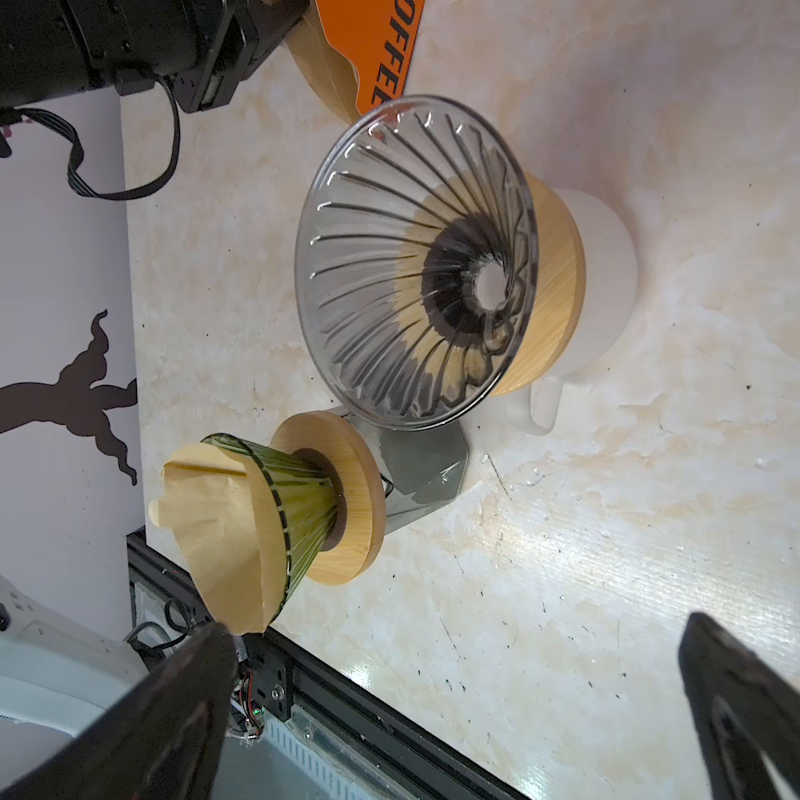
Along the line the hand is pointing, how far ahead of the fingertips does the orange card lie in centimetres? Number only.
30.2
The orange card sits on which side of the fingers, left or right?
left
